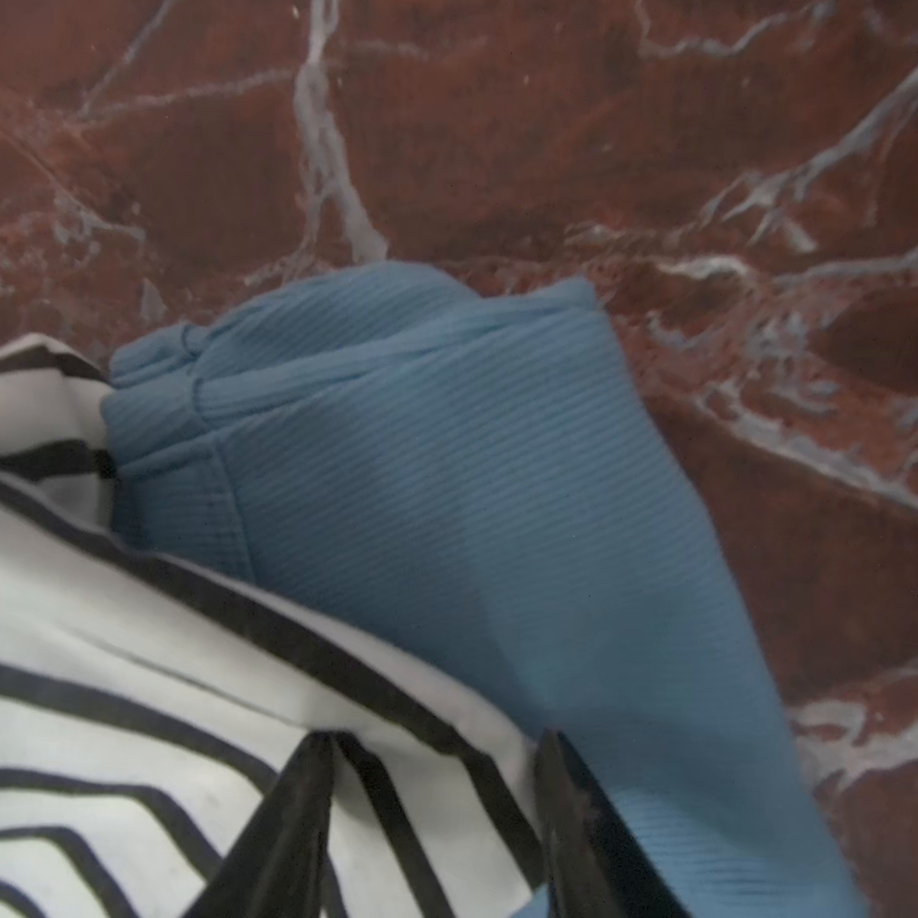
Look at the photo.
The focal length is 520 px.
To bring the jaws onto the blue garment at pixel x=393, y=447 vertically in the wrist view, the gripper should travel 5.3 cm up.
The forward offset of the blue garment from the gripper's fingertips along the gripper's pointing direction is 1.1 cm.
The lateral shift required before the jaws line up with the blue garment is 0.6 cm left.
